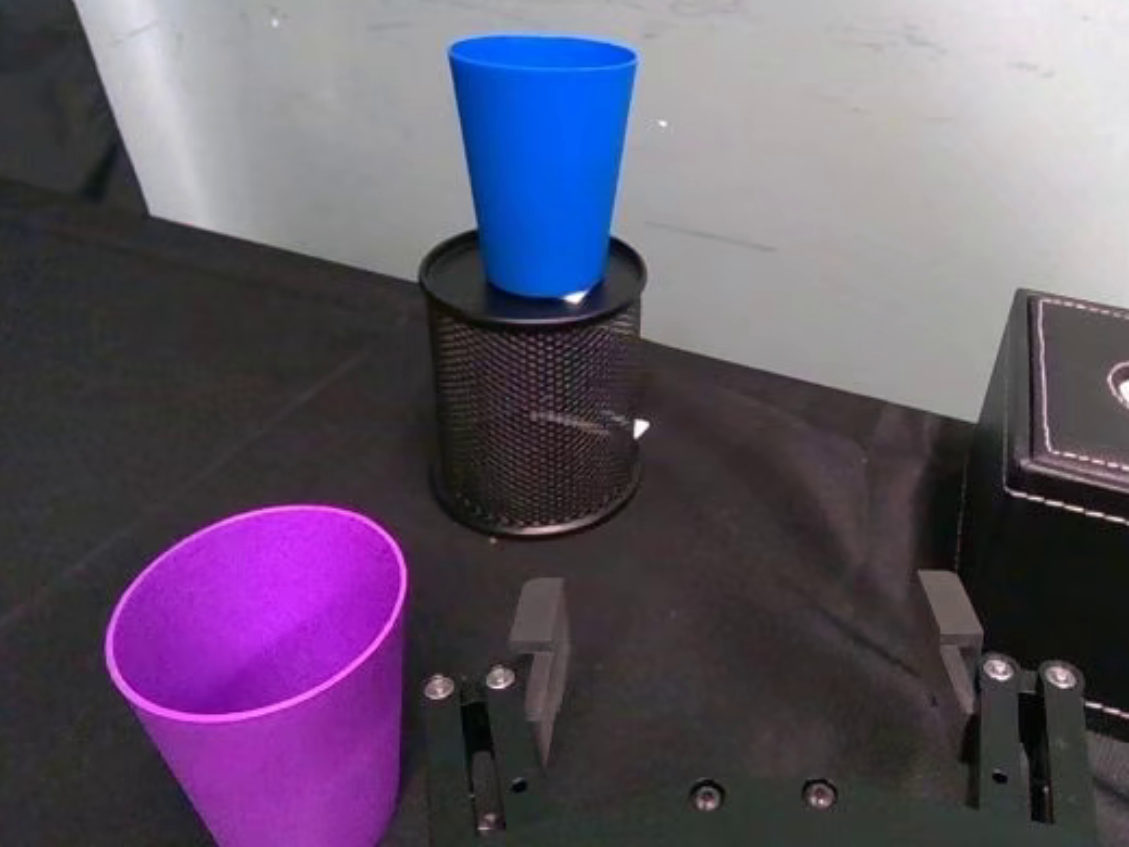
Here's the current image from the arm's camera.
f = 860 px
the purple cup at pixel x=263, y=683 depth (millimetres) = 238
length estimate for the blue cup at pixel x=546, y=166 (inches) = 3.9
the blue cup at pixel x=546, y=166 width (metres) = 0.051
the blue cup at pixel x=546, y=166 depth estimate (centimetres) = 27.5
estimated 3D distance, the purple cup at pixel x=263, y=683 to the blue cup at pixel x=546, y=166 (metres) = 0.173
